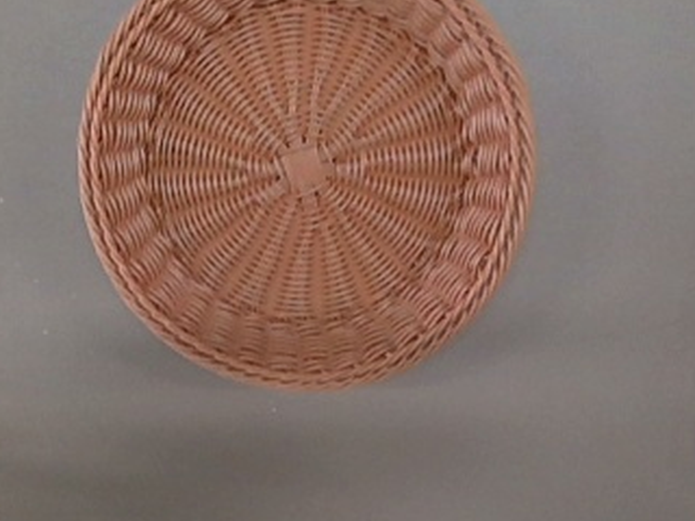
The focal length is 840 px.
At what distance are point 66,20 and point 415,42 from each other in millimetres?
238

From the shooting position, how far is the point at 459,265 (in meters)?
0.58

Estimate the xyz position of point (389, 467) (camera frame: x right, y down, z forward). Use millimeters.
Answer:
(32, 158, 633)

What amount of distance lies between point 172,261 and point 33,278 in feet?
0.35

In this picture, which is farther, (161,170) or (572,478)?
(572,478)

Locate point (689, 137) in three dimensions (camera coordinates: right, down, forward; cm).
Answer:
(23.6, -8.3, 60.4)

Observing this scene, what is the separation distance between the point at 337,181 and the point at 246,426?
0.639 ft

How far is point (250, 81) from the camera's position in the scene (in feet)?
1.93

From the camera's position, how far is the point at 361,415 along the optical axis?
0.63 m

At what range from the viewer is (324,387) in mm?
570

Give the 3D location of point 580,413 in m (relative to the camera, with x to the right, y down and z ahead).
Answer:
(0.174, 0.115, 0.631)

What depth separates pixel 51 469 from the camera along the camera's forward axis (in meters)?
0.63

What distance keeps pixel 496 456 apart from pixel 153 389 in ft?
0.87

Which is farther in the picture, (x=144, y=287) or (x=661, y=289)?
(x=661, y=289)

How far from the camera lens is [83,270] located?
0.61m

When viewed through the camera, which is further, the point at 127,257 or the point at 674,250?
the point at 674,250

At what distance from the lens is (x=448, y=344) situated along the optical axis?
2.034 feet

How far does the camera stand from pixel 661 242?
24.19 inches

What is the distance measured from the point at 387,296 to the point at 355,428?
10.6cm

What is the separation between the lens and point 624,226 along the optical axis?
0.61 meters

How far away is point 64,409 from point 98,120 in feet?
0.72
